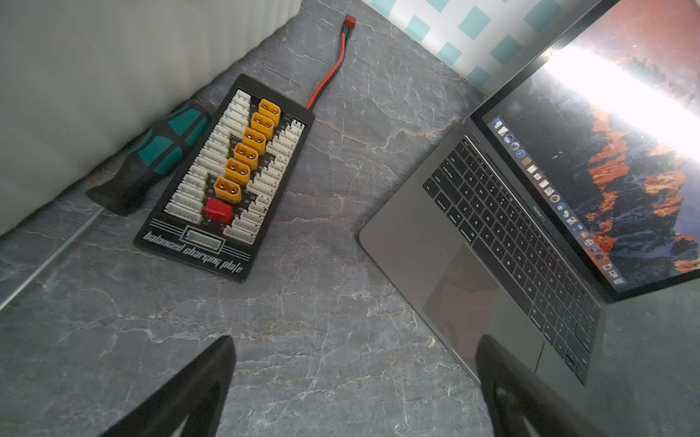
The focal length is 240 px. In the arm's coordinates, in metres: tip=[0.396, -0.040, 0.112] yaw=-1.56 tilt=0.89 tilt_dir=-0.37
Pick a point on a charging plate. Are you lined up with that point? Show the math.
Charging plate: pixel (227, 177)
Spot straight below the gripper: (298, 328)
Error right in the image: about -0.061 m
Error up in the image: about 0.094 m
Image right, in the arm's axes = (cos(yaw), sin(yaw)) = (cos(-1.56), sin(-1.56)) = (0.011, -1.000)
Image up, in the arm's axes = (-sin(yaw), cos(yaw)) = (1.000, 0.011)
Move = error right * image right + error up * image up = -0.061 * (0.011, -1.000) + 0.094 * (1.000, 0.011) = (0.093, 0.062) m
Target = tip + move = (0.396, -0.040) + (0.093, 0.062) = (0.489, 0.022) m
Length of the move = sqrt(0.093^2 + 0.062^2) = 0.112 m
Lined up (within 0.02 m)? 0.112 >= 0.02, so no
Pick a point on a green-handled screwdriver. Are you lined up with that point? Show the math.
Green-handled screwdriver: pixel (152, 158)
Spot straight below the gripper: (298, 328)
Error right in the image: about -0.104 m
Error up in the image: about 0.097 m
Image right, in the arm's axes = (cos(yaw), sin(yaw)) = (cos(-1.56), sin(-1.56)) = (0.011, -1.000)
Image up, in the arm's axes = (-sin(yaw), cos(yaw)) = (1.000, 0.011)
Move = error right * image right + error up * image up = -0.104 * (0.011, -1.000) + 0.097 * (1.000, 0.011) = (0.096, 0.105) m
Target = tip + move = (0.396, -0.040) + (0.096, 0.105) = (0.492, 0.065) m
Length of the move = sqrt(0.096^2 + 0.105^2) = 0.142 m
Lined up (within 0.02 m)? 0.142 >= 0.02, so no
